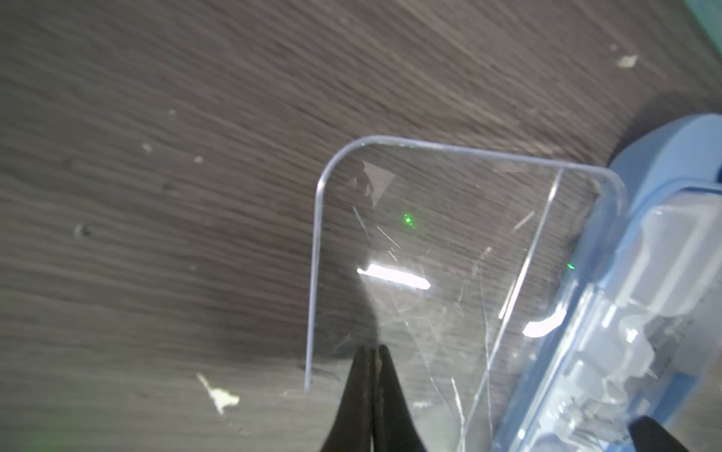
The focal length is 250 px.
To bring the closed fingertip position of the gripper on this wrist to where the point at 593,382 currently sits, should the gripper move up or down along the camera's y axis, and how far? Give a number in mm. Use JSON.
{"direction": "down", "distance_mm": 21}

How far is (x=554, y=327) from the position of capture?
11.3cm

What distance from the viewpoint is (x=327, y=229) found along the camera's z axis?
0.079 m

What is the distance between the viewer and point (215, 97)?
0.061 m

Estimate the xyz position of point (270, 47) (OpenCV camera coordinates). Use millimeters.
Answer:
(-23, -38, 60)

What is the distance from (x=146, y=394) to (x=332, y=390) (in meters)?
0.063

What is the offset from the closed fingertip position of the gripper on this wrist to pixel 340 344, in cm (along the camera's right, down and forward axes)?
(-0.9, -0.6, 0.0)

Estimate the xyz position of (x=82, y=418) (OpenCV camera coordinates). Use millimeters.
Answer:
(-92, 61, 82)

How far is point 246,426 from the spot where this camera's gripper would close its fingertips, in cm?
5.3

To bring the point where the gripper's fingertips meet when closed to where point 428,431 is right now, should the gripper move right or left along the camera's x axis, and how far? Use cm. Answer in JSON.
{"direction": "right", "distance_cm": 3.2}

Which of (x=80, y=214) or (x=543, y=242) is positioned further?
(x=543, y=242)

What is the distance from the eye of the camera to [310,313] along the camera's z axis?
0.088 meters

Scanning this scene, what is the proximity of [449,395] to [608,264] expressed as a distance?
0.085 meters

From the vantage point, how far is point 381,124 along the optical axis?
0.072 metres

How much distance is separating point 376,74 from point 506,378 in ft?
0.467

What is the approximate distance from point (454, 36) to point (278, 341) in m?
0.104

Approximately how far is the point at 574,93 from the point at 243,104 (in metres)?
0.101

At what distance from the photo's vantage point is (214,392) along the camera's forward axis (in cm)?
9.0

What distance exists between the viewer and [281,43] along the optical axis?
0.060m

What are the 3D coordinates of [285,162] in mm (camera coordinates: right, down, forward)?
(-22, -15, 70)

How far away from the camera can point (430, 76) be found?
0.070 meters

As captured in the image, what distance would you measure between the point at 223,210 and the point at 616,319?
154mm

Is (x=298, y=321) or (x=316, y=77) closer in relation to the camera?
(x=316, y=77)

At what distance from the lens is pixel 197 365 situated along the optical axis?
85 mm
